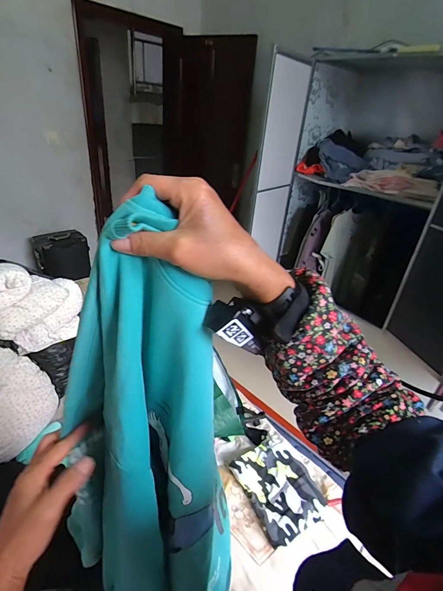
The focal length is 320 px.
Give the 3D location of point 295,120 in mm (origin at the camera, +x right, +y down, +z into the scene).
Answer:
(379, -902, 1653)

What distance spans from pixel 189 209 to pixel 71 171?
2449mm

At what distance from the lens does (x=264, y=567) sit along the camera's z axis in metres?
0.763

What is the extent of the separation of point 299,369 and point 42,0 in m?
2.627

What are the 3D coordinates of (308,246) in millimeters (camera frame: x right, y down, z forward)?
(515, -291, 1888)

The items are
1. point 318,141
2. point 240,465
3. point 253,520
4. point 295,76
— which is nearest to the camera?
point 253,520

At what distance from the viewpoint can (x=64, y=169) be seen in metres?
2.278

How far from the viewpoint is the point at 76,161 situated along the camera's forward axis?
7.557 feet

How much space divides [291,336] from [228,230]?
111 millimetres

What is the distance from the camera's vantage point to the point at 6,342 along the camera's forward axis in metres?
0.822

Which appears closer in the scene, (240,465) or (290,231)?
(240,465)

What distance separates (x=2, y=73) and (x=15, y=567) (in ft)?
8.296

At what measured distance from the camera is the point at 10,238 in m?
2.262

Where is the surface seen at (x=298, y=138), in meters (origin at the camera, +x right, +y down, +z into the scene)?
(0.408, -0.833, 1.706)

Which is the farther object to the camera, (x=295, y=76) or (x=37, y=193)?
(x=37, y=193)

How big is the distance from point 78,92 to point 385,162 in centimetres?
199.1

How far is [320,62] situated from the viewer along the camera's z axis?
5.183ft

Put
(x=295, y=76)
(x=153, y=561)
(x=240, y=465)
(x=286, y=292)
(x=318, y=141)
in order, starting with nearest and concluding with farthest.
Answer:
(x=286, y=292) → (x=153, y=561) → (x=240, y=465) → (x=295, y=76) → (x=318, y=141)

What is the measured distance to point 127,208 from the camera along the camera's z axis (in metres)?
0.247

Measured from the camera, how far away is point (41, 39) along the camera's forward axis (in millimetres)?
1933

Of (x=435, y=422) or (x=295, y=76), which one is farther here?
(x=295, y=76)

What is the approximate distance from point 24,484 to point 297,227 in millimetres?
1840

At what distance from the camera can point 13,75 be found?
1.948 meters
